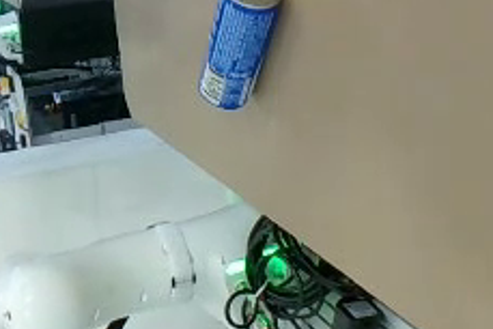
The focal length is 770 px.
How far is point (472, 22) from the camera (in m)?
0.432
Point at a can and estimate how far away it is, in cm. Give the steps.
Location: (248, 7)
Opposite edges: (211, 32), (267, 46)
Size in the image = √((267 − 211)² + (46 − 32)²) = 58 px
Physical size ≈ 5.1 cm
Depth = focal length × physical size / size in the image = 770 × 5.1 / 58 = 67.7 cm
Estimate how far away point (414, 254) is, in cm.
53.9
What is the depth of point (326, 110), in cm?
62.1
